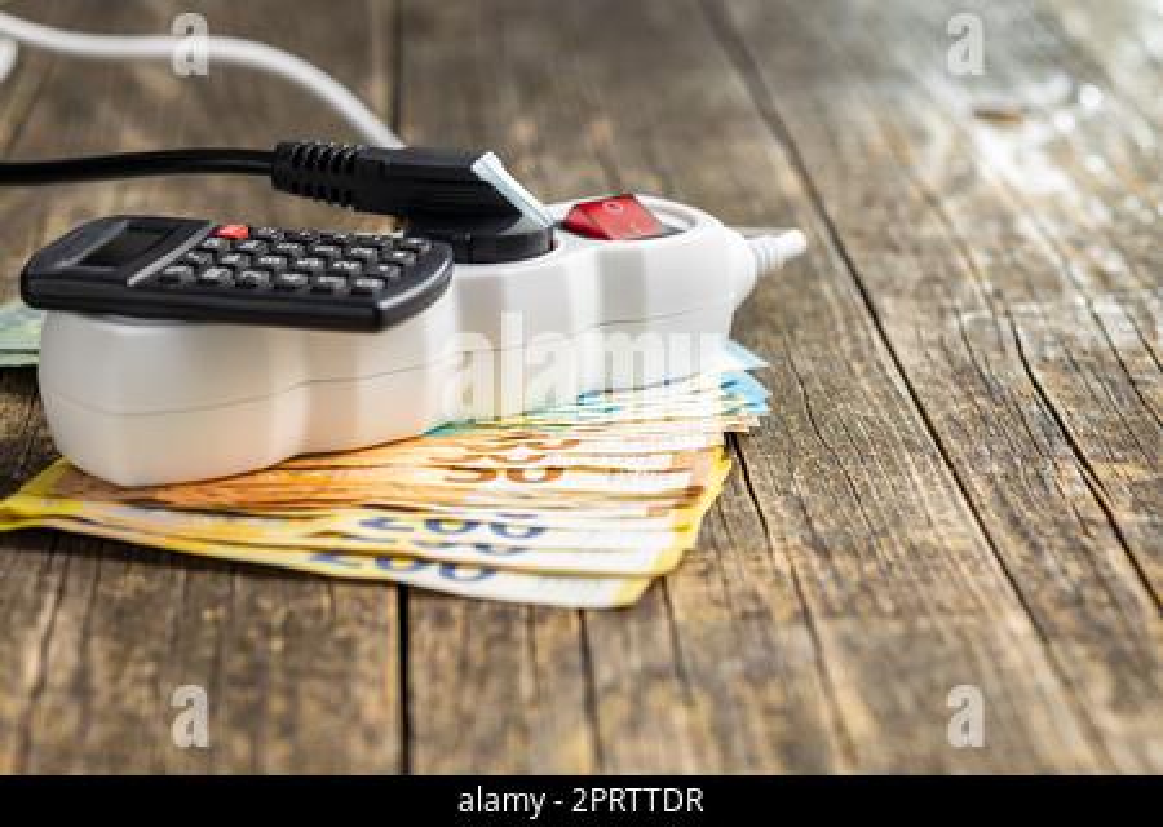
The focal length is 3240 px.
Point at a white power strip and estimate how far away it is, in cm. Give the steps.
Position in the image: (401, 365)
Opposite edges: (50, 427), (799, 251)
Span in pixels = √((799 - 50)² + (427 - 251)²) = 769 px
Real span ≈ 20.1 cm
Depth = focal length · real span / span in pixels = 3240 · 20.1 / 769 = 84.7 cm
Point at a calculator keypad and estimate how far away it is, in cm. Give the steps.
Position in the image: (301, 272)
Opposite edges: (133, 282), (448, 270)
Span in pixels = √((448 - 133)² + (282 - 270)²) = 315 px
Real span ≈ 7.9 cm
Depth = focal length · real span / span in pixels = 3240 · 7.9 / 315 = 81.3 cm
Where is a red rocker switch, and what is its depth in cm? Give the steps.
Position in the image: (613, 220)
Opposite edges: (567, 215), (665, 228)
Span in pixels = √((665 - 567)² + (228 - 215)²) = 99 px
Real span ≈ 2.7 cm
Depth = focal length · real span / span in pixels = 3240 · 2.7 / 99 = 88.4 cm
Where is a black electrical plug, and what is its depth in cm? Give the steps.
Position in the image: (425, 195)
Opposite edges: (275, 153), (551, 228)
Span in pixels = √((551 - 275)² + (228 - 153)²) = 286 px
Real span ≈ 7.7 cm
Depth = focal length · real span / span in pixels = 3240 · 7.7 / 286 = 87.2 cm
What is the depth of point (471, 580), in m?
0.79
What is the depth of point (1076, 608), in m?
0.79
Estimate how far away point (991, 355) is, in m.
0.95
